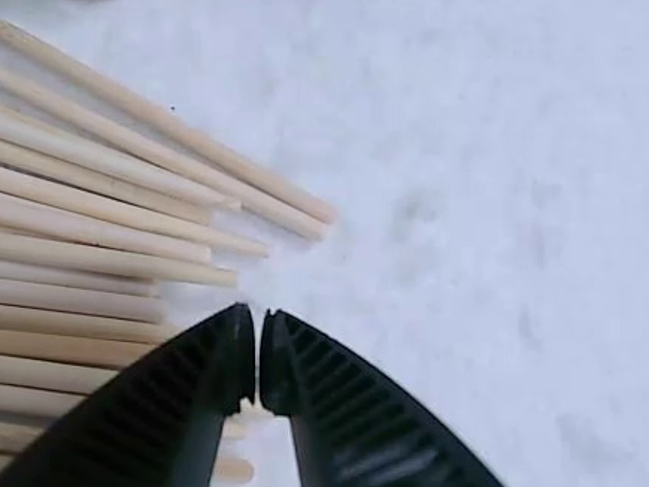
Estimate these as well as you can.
Question: Please estimate how far the chopsticks at pixel (2, 239) lies from the spot at pixel (528, 51). Give it in millimetres.
Answer: Approx. 180 mm

Question: Please estimate how far the spot at pixel (115, 51) lies from the spot at pixel (297, 369). Give it in millimetres.
Answer: Approx. 120 mm

Question: Please estimate how far the spot at pixel (29, 344) lies from the spot at pixel (309, 266). Give it in millimetres.
Answer: Approx. 74 mm

